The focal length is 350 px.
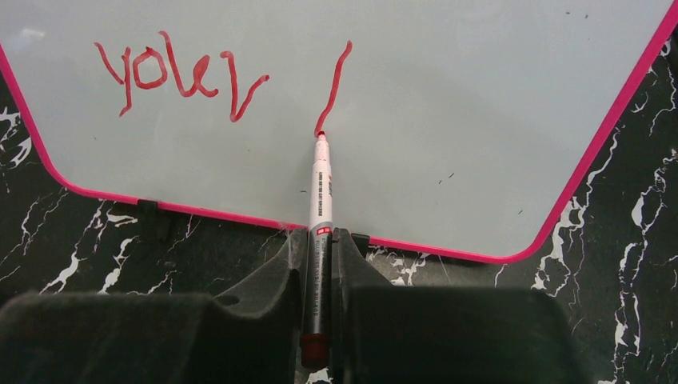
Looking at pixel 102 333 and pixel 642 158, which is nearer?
pixel 102 333

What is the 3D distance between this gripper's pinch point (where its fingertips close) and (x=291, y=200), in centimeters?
8.9

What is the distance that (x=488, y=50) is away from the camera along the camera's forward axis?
16.9 centimetres

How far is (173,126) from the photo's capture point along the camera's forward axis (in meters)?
0.214

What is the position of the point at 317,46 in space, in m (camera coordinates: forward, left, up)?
(0.177, 0.011, 0.077)

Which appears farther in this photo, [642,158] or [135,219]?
[642,158]

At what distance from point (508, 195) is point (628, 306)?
0.494 ft

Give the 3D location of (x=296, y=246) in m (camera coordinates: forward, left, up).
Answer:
(0.117, 0.015, -0.017)

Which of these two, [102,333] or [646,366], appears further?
[646,366]

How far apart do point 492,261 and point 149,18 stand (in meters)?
0.255

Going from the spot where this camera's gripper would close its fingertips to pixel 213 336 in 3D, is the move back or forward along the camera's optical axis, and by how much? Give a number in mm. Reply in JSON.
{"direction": "back", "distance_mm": 115}

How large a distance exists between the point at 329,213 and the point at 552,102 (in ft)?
0.427

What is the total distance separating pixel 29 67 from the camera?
0.664 ft

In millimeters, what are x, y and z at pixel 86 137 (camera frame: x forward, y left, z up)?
(225, 166, 38)

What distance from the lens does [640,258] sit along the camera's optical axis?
270 mm

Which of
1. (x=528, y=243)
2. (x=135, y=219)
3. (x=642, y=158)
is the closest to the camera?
(x=528, y=243)

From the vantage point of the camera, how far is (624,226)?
0.912 feet

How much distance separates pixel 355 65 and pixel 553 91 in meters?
0.102

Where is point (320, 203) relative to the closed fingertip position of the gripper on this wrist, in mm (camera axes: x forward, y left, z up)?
(6, 1, 14)

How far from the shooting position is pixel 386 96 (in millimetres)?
187

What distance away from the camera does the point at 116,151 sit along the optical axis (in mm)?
229

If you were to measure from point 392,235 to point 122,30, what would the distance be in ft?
0.654

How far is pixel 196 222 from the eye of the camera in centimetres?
27.3

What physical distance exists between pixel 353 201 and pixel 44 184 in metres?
0.256

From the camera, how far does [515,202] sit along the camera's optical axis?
0.213m

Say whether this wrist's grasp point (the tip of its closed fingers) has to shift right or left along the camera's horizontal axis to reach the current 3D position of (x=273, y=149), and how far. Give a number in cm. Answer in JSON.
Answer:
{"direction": "left", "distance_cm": 3.3}

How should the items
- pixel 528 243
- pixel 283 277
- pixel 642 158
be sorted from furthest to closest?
pixel 642 158, pixel 528 243, pixel 283 277
